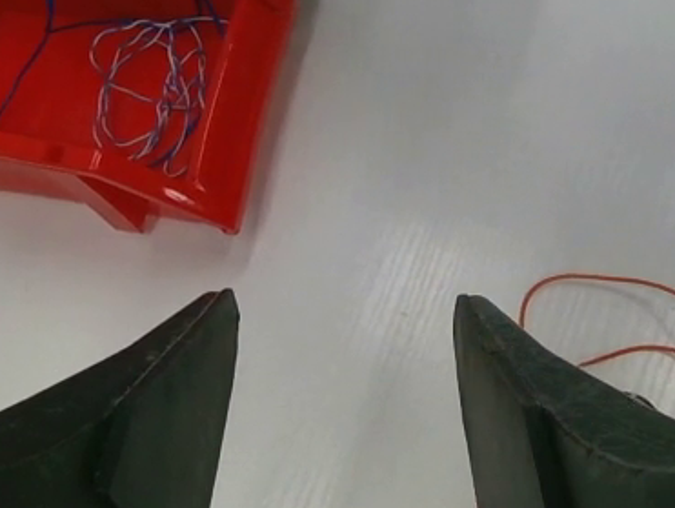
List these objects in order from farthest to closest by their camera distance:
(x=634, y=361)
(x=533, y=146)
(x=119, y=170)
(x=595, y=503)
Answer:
(x=533, y=146)
(x=634, y=361)
(x=119, y=170)
(x=595, y=503)

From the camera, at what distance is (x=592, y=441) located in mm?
73

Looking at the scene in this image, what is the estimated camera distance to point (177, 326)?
0.403ft

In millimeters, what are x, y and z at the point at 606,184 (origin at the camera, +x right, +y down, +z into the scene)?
(120, -31, 309)

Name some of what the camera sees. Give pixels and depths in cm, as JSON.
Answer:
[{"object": "table", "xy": [603, 55], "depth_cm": 32.8}]

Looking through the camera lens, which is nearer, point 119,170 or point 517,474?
point 517,474

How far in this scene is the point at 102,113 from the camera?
34.0cm

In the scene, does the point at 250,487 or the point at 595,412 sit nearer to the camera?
the point at 595,412

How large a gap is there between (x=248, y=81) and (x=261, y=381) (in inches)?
5.02

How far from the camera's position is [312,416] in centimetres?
29.5

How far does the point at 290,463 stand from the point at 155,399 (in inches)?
7.87

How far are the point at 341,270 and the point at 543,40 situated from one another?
148 mm

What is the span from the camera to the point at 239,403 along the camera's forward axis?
0.300 metres

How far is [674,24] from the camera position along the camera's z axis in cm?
32.9

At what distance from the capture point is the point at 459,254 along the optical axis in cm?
30.8

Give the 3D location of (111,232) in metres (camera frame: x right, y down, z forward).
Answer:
(-0.103, -0.010, 0.331)

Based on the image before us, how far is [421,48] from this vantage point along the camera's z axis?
0.341 metres
